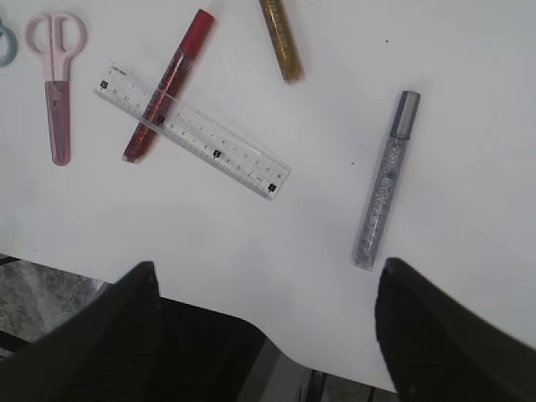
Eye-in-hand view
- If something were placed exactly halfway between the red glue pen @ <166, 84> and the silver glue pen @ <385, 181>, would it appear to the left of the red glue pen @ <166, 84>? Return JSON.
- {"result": "no"}
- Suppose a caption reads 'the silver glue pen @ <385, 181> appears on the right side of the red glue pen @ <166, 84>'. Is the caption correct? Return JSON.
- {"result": "yes"}
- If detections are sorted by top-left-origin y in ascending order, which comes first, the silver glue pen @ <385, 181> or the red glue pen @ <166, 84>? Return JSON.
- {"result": "the red glue pen"}
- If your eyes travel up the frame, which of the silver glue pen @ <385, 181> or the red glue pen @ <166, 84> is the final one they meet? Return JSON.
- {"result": "the red glue pen"}
